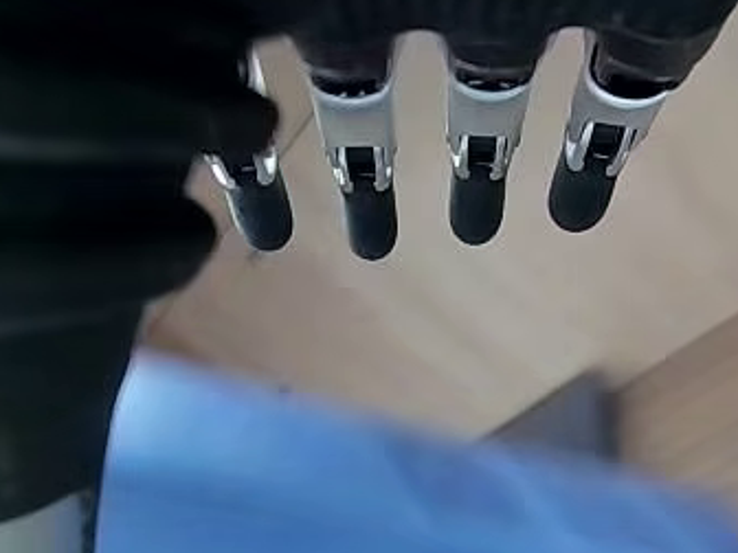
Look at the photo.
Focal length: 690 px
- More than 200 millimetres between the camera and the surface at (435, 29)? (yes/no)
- no
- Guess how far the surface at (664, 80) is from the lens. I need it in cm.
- 12.1 centimetres or so.
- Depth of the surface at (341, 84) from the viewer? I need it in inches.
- Roughly 5.9 inches.
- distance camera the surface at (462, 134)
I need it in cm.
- The camera is 17.9 centimetres from the surface at (462, 134).
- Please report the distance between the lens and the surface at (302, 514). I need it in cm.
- That's 15.0 centimetres.
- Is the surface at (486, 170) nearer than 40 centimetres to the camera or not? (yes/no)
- yes
